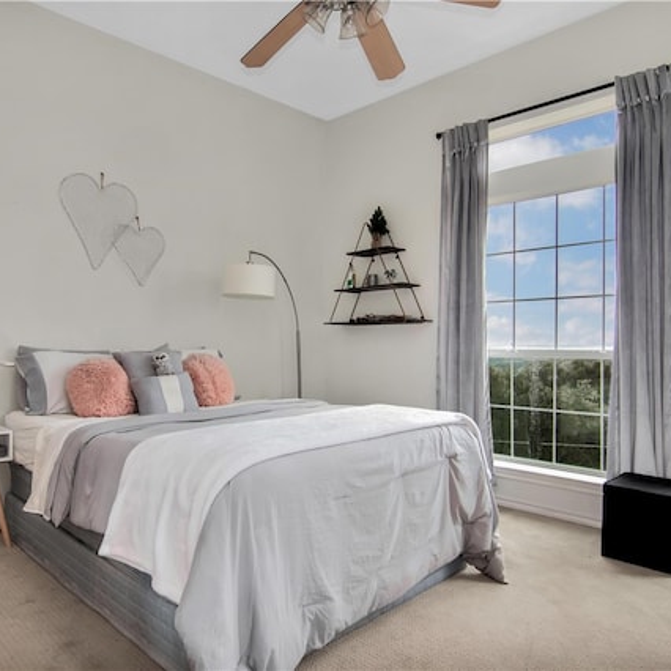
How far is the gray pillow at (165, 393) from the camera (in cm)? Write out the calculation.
Opposite edges: (134, 397), (193, 389)
Physical size ≈ 32.0 cm
Size in the image = √((193 − 134)² + (397 − 389)²) = 60 px
Focal length ≈ 570 px
Distance from the camera = focal length × physical size ÷ size in the image = 570 × 32.0 ÷ 60 = 304.0 cm
